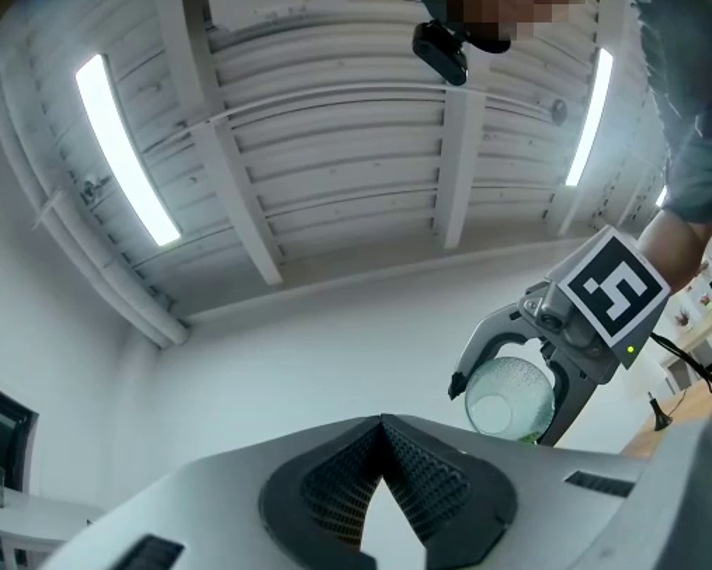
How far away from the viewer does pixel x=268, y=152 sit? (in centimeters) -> Pixel x=268, y=152 sits about 132.0 cm away.
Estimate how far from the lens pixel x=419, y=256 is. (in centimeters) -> 183.2 cm.
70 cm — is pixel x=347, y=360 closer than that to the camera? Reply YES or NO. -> NO
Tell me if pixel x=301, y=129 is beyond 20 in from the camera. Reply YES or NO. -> YES
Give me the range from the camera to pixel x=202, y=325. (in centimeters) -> Its depth is about 188.7 cm.
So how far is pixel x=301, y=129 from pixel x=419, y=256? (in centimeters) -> approx 135.0 cm
